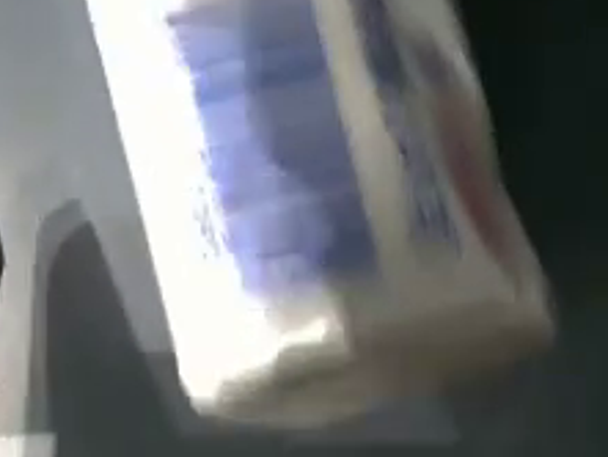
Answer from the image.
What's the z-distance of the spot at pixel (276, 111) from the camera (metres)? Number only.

0.101

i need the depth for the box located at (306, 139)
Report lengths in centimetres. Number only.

10.1

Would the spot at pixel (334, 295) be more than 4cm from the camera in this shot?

yes

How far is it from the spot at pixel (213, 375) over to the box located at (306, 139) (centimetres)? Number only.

2.9

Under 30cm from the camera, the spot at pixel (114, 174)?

yes

